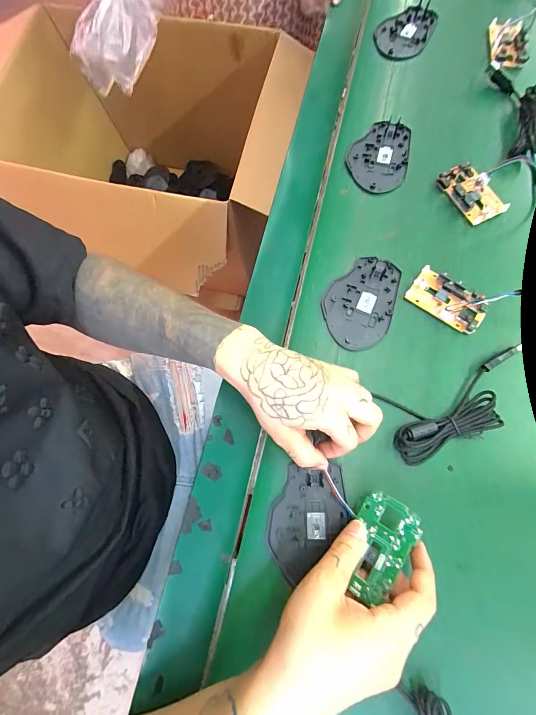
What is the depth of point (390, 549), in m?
0.256
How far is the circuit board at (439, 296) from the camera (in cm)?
34.0
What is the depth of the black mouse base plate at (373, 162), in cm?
40.0
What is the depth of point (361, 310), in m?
0.344
